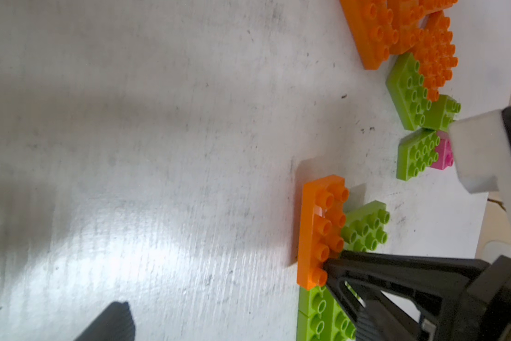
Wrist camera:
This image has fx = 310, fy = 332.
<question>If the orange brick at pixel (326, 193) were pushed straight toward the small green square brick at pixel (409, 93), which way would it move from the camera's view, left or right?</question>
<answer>Right</answer>
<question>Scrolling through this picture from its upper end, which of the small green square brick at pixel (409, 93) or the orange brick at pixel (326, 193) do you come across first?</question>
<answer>The small green square brick</answer>
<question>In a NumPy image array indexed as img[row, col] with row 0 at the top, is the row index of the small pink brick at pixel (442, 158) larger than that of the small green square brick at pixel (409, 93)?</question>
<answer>Yes</answer>
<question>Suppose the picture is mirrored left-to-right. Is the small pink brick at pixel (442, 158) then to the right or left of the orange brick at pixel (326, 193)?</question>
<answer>Left</answer>
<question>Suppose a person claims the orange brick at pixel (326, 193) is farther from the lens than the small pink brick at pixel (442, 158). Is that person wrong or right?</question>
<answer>Wrong</answer>
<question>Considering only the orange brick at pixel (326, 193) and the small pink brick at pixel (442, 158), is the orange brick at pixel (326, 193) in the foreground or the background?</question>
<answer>The foreground</answer>
